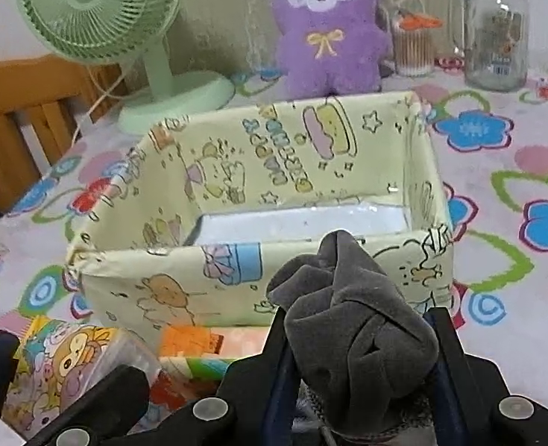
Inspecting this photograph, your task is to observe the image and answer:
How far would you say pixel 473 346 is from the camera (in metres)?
0.241

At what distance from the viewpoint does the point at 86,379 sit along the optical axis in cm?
13.0

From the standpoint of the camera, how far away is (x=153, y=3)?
0.457 metres

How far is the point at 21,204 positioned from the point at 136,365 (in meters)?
0.464

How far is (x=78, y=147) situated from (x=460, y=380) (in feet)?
2.070

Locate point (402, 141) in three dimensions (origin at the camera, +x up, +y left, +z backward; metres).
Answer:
(0.057, -0.089, -0.309)

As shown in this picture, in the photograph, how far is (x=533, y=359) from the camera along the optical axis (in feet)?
0.726

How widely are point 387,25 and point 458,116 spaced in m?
0.184

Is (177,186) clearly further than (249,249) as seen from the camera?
Yes

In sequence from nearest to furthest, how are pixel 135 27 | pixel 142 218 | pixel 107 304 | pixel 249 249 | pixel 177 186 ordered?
pixel 249 249 < pixel 107 304 < pixel 142 218 < pixel 177 186 < pixel 135 27

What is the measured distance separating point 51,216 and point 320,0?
1.318 feet

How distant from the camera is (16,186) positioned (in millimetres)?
933

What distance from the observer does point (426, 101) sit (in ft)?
1.616

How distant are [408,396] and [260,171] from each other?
0.859 feet

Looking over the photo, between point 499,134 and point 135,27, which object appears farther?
point 135,27

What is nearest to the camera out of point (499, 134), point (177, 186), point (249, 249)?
point (249, 249)

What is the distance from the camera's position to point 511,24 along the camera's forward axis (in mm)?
432

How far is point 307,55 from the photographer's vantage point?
52.3cm

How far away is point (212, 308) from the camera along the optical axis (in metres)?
0.227

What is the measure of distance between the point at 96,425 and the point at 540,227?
314mm

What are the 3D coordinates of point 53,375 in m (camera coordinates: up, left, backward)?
(-0.051, 0.077, -0.137)

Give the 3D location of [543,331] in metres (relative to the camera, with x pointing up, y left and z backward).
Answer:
(-0.067, -0.157, -0.233)

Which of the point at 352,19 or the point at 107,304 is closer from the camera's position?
the point at 107,304
